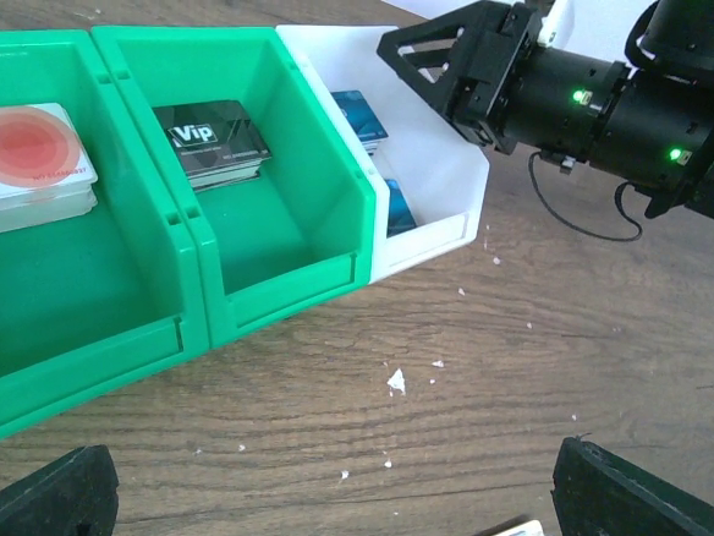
Should I advise someone starting from the blue credit card at <353, 104> to search to the right in the image for the dark VIP card at <212, 135>? No.
Which is horizontally closer to the right edge of the image, the dark VIP card at <212, 135> or the blue credit card at <353, 104>? The blue credit card.
